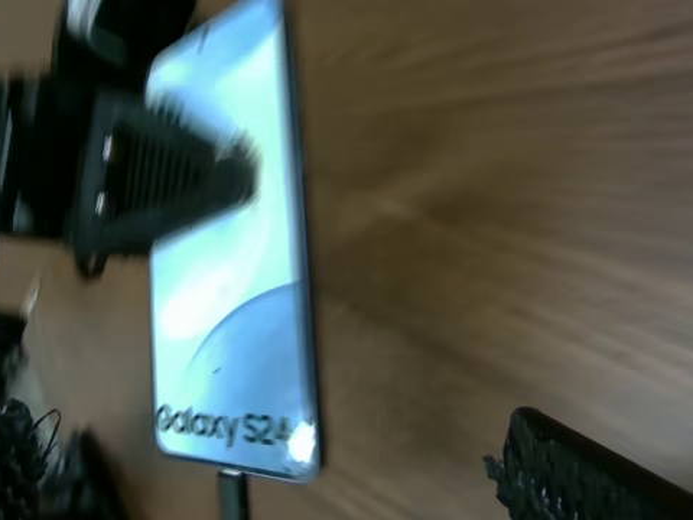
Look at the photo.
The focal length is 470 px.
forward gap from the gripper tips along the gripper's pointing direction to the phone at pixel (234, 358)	5 cm
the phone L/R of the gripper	left
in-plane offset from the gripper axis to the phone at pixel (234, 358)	2 cm left, then 2 cm down
